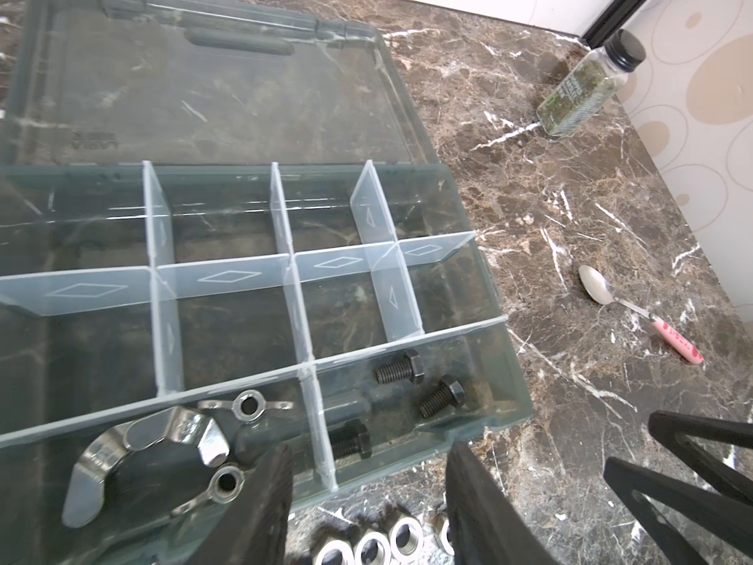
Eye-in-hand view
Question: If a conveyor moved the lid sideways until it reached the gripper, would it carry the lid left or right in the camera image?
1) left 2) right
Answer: 2

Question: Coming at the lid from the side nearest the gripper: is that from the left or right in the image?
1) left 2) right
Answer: 2

